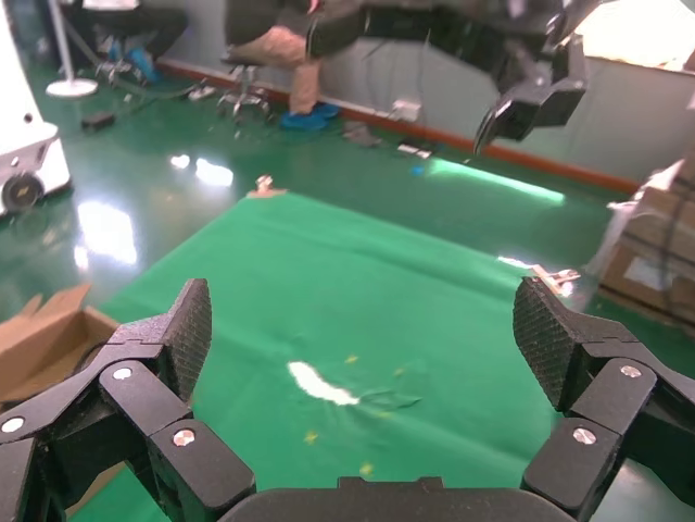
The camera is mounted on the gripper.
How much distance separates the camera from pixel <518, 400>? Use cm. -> Roughly 58.9 cm.
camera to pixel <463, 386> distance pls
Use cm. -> Roughly 59.6 cm.
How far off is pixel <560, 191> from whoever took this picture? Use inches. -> Roughly 112.4 in.
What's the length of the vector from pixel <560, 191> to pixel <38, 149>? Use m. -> Roughly 2.829 m.
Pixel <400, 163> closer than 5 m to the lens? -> Yes.
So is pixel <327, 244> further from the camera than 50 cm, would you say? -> Yes.
